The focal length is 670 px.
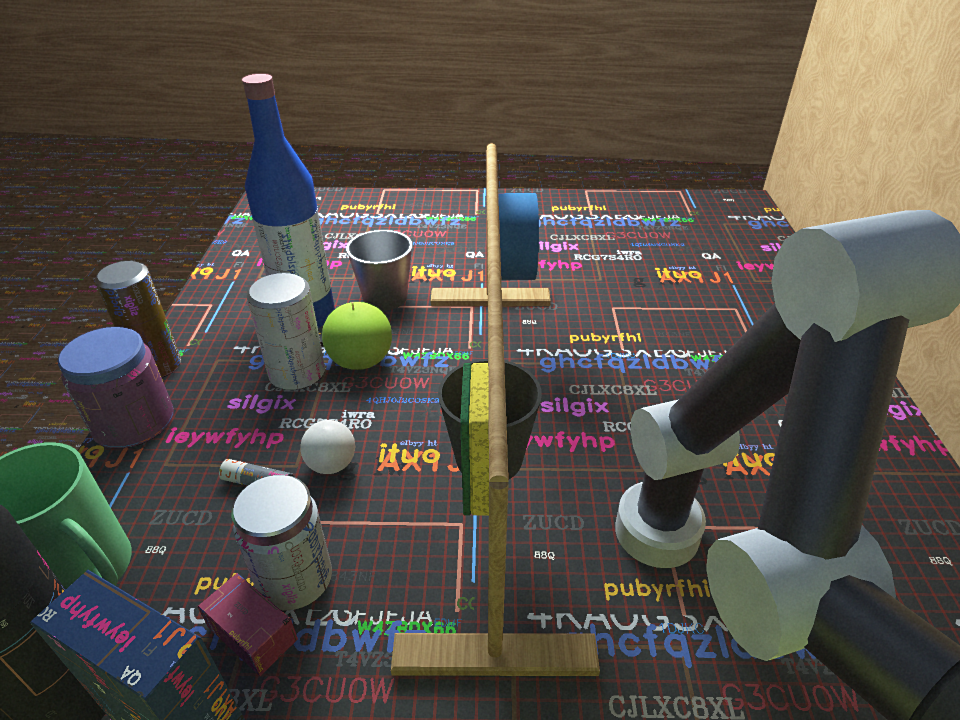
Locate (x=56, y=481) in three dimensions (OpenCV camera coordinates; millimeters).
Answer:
(-366, 105, 579)

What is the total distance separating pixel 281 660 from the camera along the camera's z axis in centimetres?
52.9

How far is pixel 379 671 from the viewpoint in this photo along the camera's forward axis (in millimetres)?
522

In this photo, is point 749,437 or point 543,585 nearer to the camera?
point 543,585

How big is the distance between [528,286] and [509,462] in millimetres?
435

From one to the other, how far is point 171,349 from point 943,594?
0.812 meters

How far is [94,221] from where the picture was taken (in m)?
2.660

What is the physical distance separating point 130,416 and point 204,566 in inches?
7.32

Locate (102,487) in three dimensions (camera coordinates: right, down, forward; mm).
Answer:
(-374, 126, 663)

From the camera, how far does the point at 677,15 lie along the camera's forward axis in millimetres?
2713

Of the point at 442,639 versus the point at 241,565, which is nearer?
the point at 442,639

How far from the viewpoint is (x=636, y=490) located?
24.17 inches

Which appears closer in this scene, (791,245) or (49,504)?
(791,245)

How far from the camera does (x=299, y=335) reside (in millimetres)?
726

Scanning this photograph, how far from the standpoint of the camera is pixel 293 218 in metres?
0.762

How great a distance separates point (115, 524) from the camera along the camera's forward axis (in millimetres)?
580
